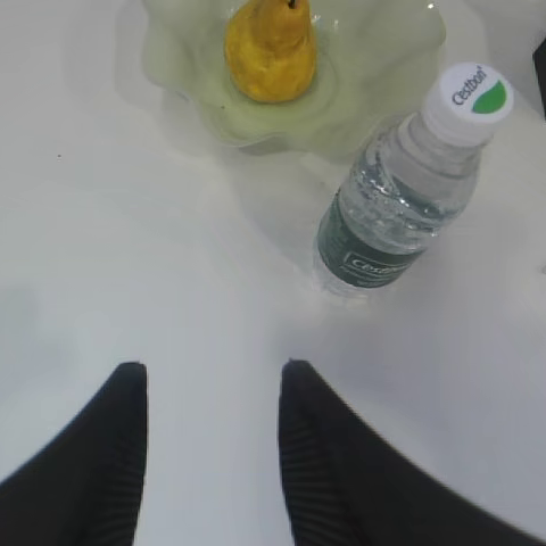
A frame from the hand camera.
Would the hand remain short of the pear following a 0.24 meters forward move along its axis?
Yes

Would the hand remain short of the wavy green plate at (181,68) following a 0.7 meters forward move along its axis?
No

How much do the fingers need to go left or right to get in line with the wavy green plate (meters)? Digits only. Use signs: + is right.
-0.020

